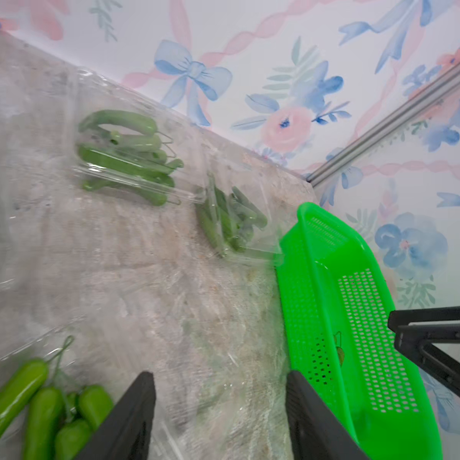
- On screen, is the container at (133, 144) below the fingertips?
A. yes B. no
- B
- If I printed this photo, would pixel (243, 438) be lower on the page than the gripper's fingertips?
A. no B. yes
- B
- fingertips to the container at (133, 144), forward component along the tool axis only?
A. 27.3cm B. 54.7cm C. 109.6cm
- A
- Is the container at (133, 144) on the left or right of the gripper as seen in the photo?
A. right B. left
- B
